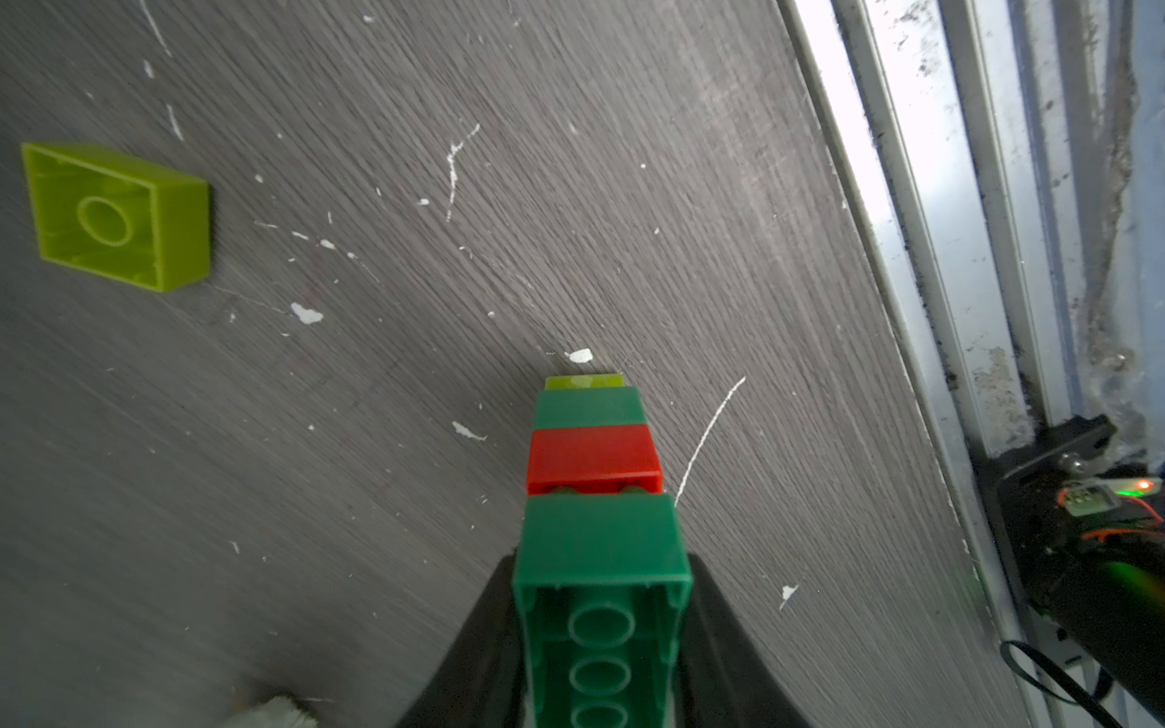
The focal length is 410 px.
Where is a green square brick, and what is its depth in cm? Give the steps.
Pixel: (601, 567)
Edges: (519, 609), (684, 609)
Size in pixels = 684 − 519 = 165 px
Real size ≈ 2.9 cm
Distance = focal length × real size / size in pixels = 410 × 2.9 / 165 = 7.2 cm
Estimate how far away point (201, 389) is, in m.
0.17
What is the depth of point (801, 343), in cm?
17.5
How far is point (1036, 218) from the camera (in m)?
0.16
